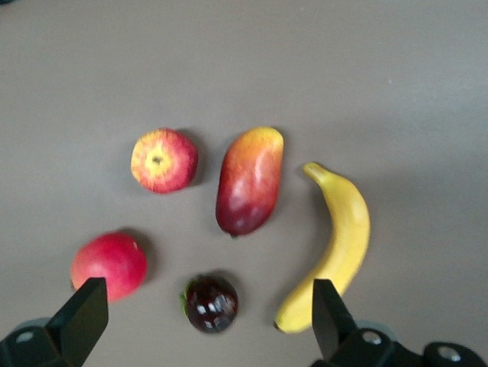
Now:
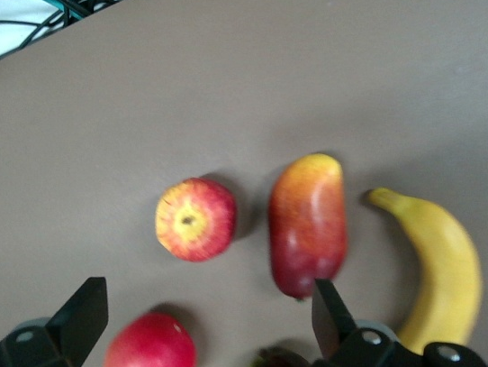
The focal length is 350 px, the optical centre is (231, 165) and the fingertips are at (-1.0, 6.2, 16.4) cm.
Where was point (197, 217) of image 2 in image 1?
[165, 158]
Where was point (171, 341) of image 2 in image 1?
[129, 253]
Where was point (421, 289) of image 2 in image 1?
[328, 243]
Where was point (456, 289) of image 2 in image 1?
[351, 246]
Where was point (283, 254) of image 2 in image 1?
[226, 199]
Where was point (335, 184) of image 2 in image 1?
[276, 152]
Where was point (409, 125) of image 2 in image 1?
[344, 118]
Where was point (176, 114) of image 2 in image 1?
[162, 75]
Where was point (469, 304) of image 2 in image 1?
[357, 257]
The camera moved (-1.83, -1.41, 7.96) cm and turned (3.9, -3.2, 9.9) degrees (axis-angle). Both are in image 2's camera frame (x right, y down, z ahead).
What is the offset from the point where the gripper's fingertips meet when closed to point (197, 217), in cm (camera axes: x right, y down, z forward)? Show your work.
Same point in image 1: (165, 158)
Lens distortion: small
Corrected for the turn = (165, 158) rotated by (-3.9, 3.2, -9.9) degrees = (187, 191)
Disparity in y = 191 - 217 = -26 px
Pixels from centre = 191 - 165 = 26 px
Depth = (focal length * move down - pixels from centre * move ahead) / disparity = (350 * (-1.41) - 26 * 7.96) / (-26) = (-493.5 - 206.96) / (-26) = -700.46 / (-26) = 26.9 cm
Right of the camera = (x - centre x) * depth / focal length = (197 - 231) * 26.9 / 350 = -2.6 cm
Down from the camera = (y - centre y) * depth / focal length = (217 - 165) * 26.9 / 350 = 4.0 cm
From the fingertips = (right, down, depth) - fingertips = (-2.6, 4.0, 26.9) - (-1.0, 6.2, 16.4) = (-1.6, -2.2, 10.5) cm
Between the fingers? no
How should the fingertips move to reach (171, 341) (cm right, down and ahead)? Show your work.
Same point in image 1: (129, 253)
Lens distortion: small
Corrected for the turn = (129, 253) rotated by (-3.9, 3.2, -9.9) degrees = (167, 292)
Disparity in y = 292 - 341 = -49 px
Pixels from centre = 292 - 165 = 127 px
Depth = (focal length * move down - pixels from centre * move ahead) / disparity = (350 * (-1.41) - 127 * 7.96) / (-49) = (-493.5 - 1010.92) / (-49) = -1504.42 / (-49) = 30.7 cm
Right of the camera = (x - centre x) * depth / focal length = (171 - 231) * 30.7 / 350 = -5.3 cm
Down from the camera = (y - centre y) * depth / focal length = (341 - 165) * 30.7 / 350 = 15.4 cm
From the fingertips = (right, down, depth) - fingertips = (-5.3, 15.4, 30.7) - (-1.0, 6.2, 16.4) = (-4.3, 9.2, 14.3) cm
Between the fingers? no
